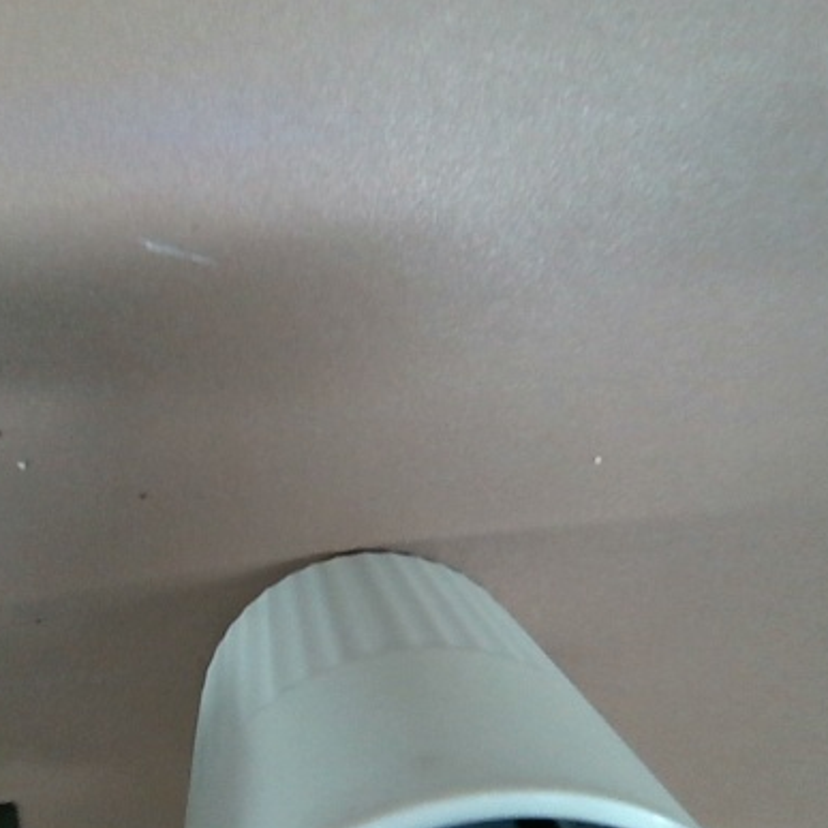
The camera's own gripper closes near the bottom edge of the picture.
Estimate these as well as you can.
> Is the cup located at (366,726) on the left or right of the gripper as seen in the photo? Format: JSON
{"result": "right"}
